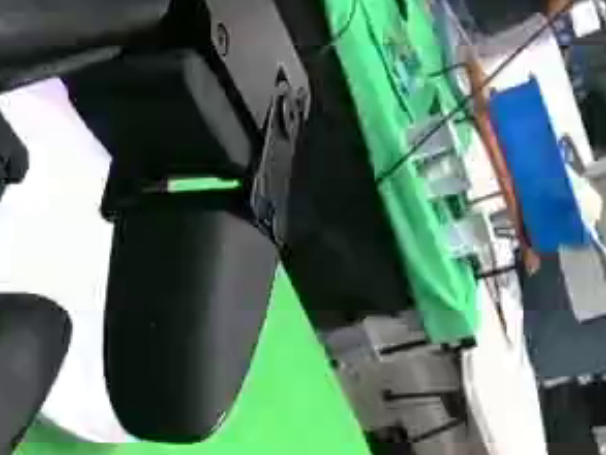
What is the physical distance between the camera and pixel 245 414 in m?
0.552

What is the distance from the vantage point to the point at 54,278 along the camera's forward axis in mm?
395

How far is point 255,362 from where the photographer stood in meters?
0.601

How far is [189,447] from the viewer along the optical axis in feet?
1.536

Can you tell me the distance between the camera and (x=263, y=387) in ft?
1.976

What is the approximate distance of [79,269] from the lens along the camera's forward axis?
42.0 centimetres

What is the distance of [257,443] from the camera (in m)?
0.560
